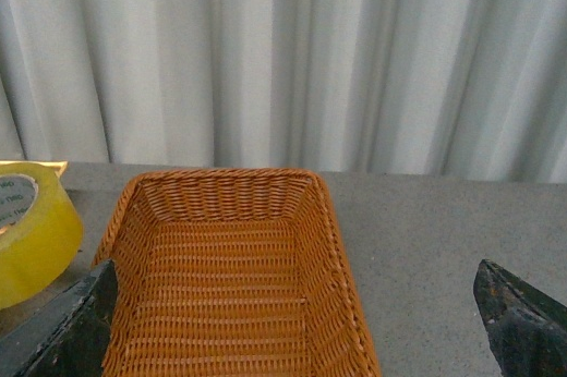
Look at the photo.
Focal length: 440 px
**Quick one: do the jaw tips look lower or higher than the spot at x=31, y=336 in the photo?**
higher

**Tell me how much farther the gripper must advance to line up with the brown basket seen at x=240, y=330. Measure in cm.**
20.1

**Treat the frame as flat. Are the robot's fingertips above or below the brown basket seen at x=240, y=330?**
above

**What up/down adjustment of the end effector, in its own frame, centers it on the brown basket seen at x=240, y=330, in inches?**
down: 10.2

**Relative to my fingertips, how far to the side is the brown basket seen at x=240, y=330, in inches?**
left: 0.7

